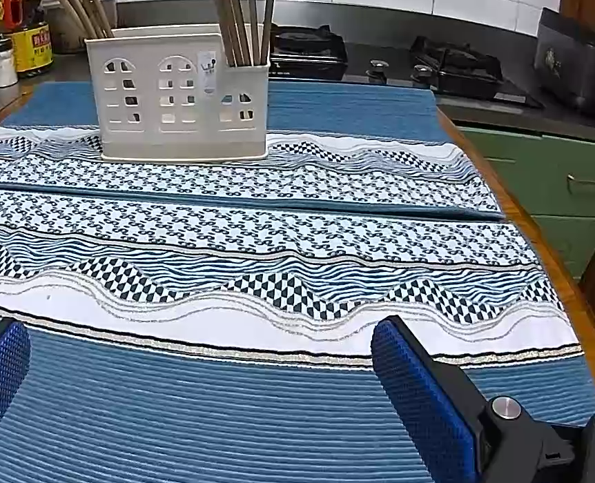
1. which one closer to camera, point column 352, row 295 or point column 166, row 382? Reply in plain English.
That would be point column 166, row 382.
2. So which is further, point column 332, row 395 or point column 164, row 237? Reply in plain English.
Point column 164, row 237 is more distant.
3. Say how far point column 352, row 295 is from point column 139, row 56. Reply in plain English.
approx 31 cm
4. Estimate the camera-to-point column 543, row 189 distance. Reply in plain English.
The depth is 93 cm.
